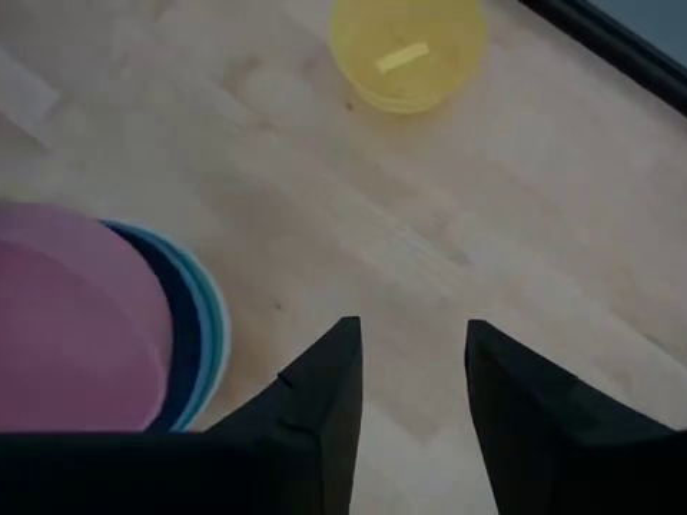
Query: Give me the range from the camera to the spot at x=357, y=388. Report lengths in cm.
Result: 8.9 cm
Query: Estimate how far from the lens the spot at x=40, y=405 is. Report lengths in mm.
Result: 254 mm
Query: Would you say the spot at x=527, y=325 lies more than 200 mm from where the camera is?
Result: yes
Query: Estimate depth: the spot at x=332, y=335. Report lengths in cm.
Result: 9.6 cm
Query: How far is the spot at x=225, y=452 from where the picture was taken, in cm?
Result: 3.6 cm
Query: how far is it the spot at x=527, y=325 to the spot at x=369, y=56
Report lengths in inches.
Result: 10.2 in
